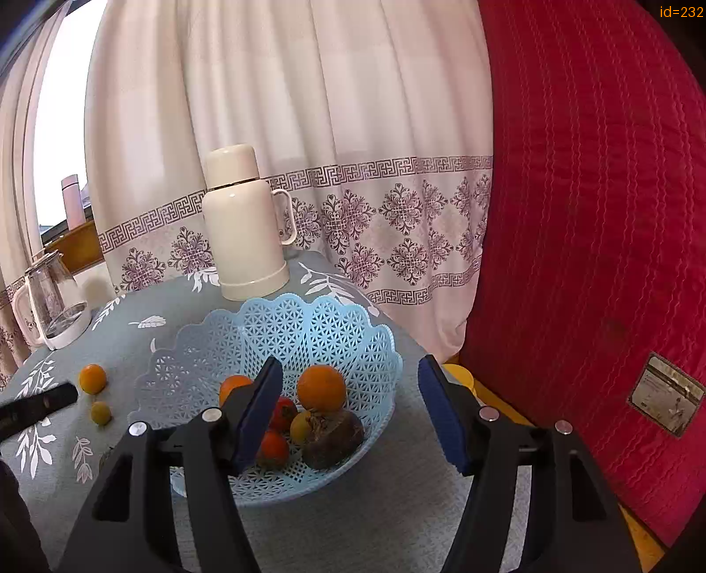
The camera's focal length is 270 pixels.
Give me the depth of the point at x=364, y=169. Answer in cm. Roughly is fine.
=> around 70 cm
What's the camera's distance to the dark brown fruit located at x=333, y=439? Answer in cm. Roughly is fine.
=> around 13 cm
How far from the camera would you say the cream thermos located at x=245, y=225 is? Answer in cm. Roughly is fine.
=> around 38 cm
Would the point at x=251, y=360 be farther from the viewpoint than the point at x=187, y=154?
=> no
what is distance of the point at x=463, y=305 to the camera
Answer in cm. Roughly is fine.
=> around 98 cm
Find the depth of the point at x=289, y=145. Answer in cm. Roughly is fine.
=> around 59 cm
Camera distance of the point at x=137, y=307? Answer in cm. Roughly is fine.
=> around 42 cm
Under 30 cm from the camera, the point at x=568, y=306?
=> no
